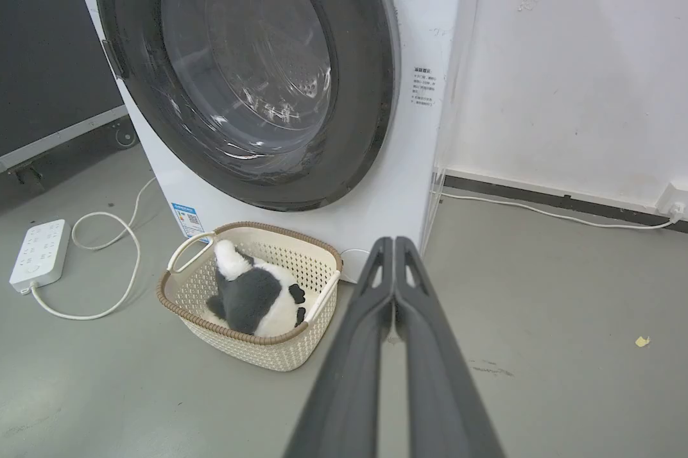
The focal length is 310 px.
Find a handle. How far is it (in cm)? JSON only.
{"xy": [318, 306], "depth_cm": 50.1}
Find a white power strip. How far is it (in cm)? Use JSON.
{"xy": [41, 258], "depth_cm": 72.7}
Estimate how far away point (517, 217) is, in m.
0.985
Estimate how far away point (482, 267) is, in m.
0.814
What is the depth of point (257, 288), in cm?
57.2
